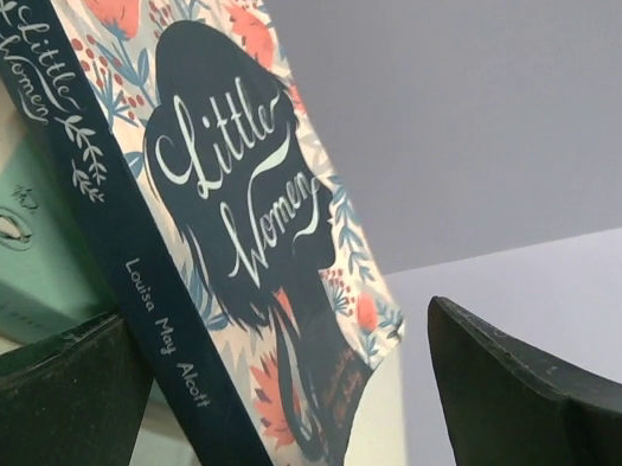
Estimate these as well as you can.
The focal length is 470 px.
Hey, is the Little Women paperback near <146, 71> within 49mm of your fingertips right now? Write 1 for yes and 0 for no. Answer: 0
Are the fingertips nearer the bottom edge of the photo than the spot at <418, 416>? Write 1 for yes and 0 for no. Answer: 0
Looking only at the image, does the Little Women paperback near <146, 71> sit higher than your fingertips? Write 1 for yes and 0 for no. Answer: 1
